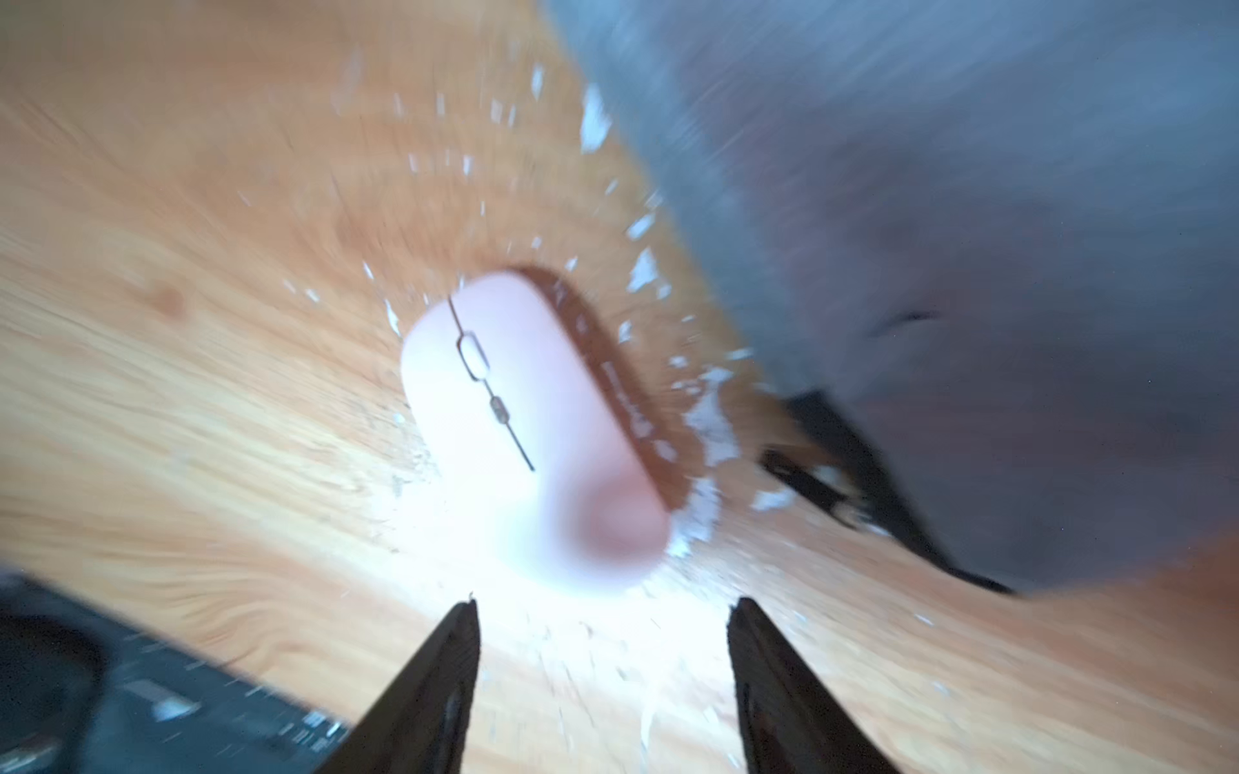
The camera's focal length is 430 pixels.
Query: would the mouse be more than 2.7 centimeters across
(yes/no)
Result: yes
Query: How far does the mouse extend at its longest?
Result: approximately 10.5 centimeters
Query: Camera-to-mouse range?
Result: approximately 13.6 centimeters
